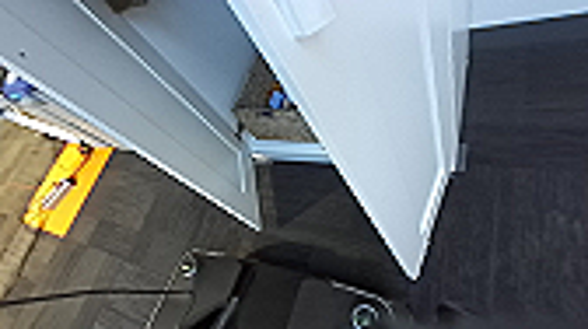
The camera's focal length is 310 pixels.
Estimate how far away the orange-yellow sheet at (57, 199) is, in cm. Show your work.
Actual span ≈ 51.3 cm
Edge pixels: (42, 228), (83, 155)
Span in the image = √((83 - 42)² + (228 - 155)²) = 84 px
Distance = focal length × actual span / span in the image = 310 × 51.3 / 84 = 189.3 cm
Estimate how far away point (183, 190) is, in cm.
150.5
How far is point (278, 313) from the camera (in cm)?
79.4
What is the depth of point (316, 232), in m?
1.123
